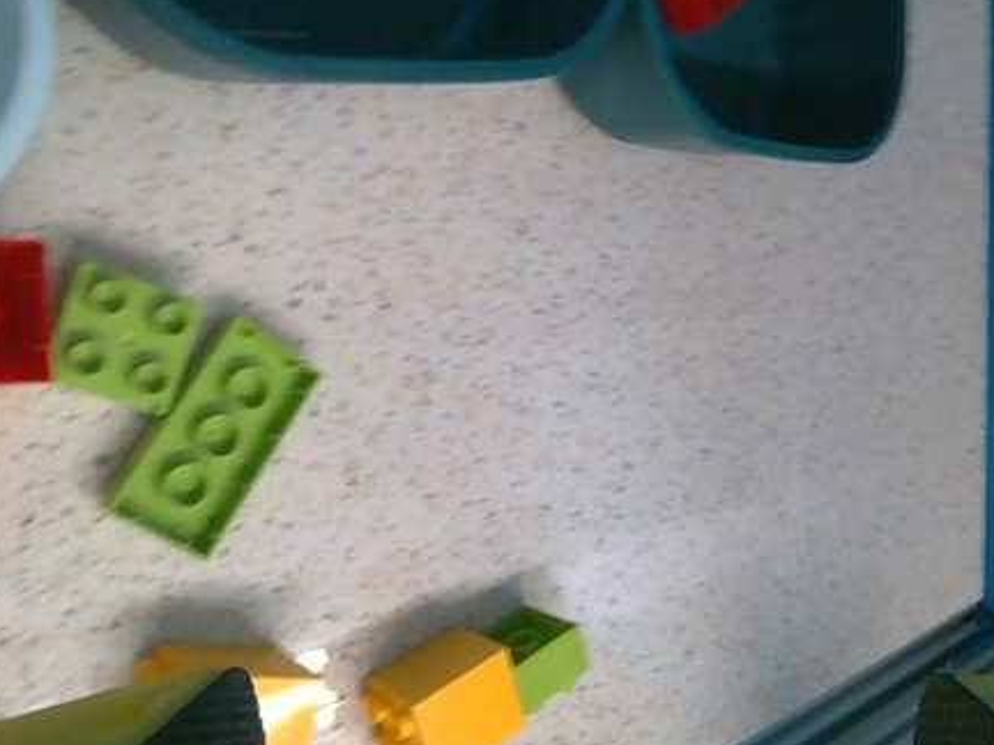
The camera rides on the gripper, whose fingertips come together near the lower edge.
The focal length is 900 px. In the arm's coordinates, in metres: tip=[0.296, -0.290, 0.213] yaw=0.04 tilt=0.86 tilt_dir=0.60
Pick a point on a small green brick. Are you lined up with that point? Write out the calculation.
Small green brick: at (189, 477)
Where the gripper would land if lowered vertically: (70, 487)
Error right in the image ≈ 0.029 m
Error up in the image ≈ 0.001 m
Image right, in the arm's axes = (cos(yaw), sin(yaw)) = (cos(0.04), sin(0.04)) = (0.999, 0.040)
Image up, in the arm's axes = (-sin(yaw), cos(yaw)) = (-0.040, 0.999)
Move = error right * image right + error up * image up = 0.029 * (0.999, 0.040) + 0.001 * (-0.040, 0.999) = (0.029, 0.002) m
Goal = tip + move = (0.296, -0.290) + (0.029, 0.002) = (0.325, -0.288) m
Length of the move = sqrt(0.029^2 + 0.002^2) = 0.029 m
Lined up (within 0.02 m)? 0.029 >= 0.02, so no
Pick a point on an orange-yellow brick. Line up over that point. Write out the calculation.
Orange-yellow brick: at (445, 707)
Where the gripper would land if lowered vertically: (70, 487)
Error right in the image ≈ 0.098 m
Error up in the image ≈ -0.078 m
Image right, in the arm's axes = (cos(yaw), sin(yaw)) = (cos(0.04), sin(0.04)) = (0.999, 0.040)
Image up, in the arm's axes = (-sin(yaw), cos(yaw)) = (-0.040, 0.999)
Move = error right * image right + error up * image up = 0.098 * (0.999, 0.040) + (-0.078) * (-0.040, 0.999) = (0.101, -0.074) m
Goal = tip + move = (0.296, -0.290) + (0.101, -0.074) = (0.397, -0.364) m
Length of the move = sqrt(0.101^2 + (-0.074)^2) = 0.125 m
Lined up before the move (within 0.02 m)? 0.125 >= 0.02, so no
